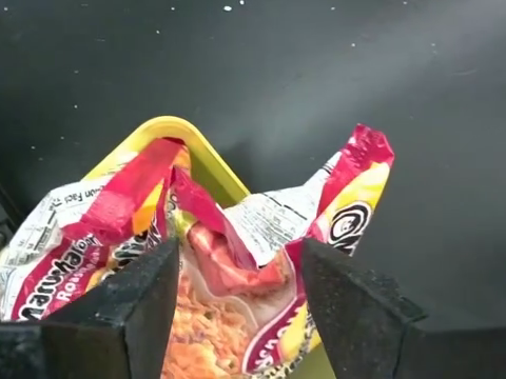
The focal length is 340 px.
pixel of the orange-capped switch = Orange-capped switch not found.
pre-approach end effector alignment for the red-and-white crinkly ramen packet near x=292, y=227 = Right by 0.7 inches; up by 0.1 inches.
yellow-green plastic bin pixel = x=206, y=159
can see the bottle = N.
